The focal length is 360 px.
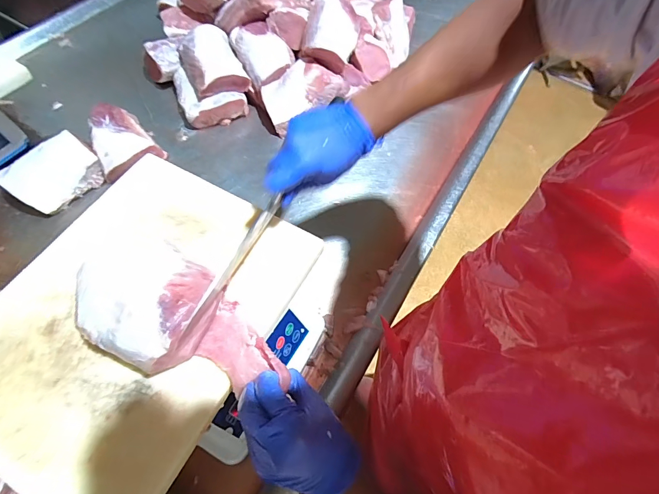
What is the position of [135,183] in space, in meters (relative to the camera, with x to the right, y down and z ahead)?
(-0.274, -0.090, 0.509)

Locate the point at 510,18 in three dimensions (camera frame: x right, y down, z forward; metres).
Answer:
(0.172, -0.217, 0.341)

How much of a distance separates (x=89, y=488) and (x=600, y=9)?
0.588 meters

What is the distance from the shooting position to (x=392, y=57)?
88.1 cm

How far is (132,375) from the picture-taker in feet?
1.281

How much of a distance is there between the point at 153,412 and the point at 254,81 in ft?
2.278

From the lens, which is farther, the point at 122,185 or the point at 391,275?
the point at 391,275

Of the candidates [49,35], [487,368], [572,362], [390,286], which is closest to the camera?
[572,362]

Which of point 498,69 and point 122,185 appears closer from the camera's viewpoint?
point 498,69

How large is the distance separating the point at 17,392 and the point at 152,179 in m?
0.293

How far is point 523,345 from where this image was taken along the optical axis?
207 millimetres

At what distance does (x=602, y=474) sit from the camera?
0.137 meters

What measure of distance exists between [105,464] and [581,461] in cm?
39.7

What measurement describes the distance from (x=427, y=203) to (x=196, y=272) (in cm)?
50.2

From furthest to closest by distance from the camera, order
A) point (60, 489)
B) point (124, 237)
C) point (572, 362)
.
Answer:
point (124, 237) → point (60, 489) → point (572, 362)

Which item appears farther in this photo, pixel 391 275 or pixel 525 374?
pixel 391 275

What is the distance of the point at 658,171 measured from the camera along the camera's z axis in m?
0.155

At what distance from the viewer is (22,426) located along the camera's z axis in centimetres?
36.6

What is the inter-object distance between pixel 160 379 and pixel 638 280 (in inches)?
16.17

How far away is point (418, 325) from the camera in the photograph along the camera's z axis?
1.239ft

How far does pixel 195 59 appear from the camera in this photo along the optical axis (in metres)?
0.772

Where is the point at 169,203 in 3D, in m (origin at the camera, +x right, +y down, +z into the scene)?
(-0.217, -0.059, 0.488)

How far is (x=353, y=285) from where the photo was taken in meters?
0.637
